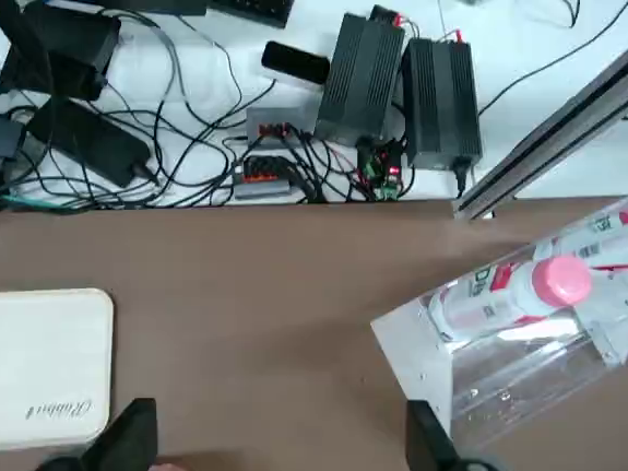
Sideways move to line up with the bottle at (493, 299), please. Use a full sentence.
Answer: For the fingers to line up with the bottle at (493, 299), the hand should shift 17.1 centimetres to the right.
Advance the TCP 30 centimetres along its approach direction: would it remain short of the bottle at (493, 299)? Reply YES or NO.
Answer: NO
